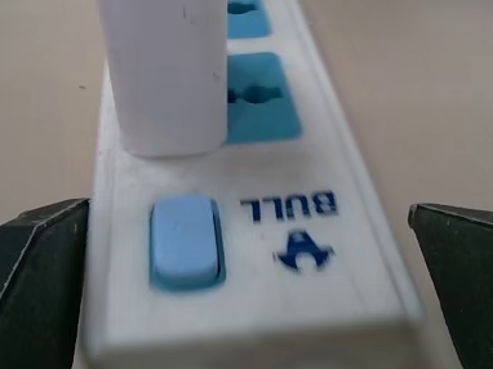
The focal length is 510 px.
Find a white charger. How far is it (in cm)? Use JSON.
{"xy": [159, 26], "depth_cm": 9.1}
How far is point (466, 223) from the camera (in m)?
0.082
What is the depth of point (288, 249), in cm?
9.3
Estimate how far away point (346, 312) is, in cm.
8.4
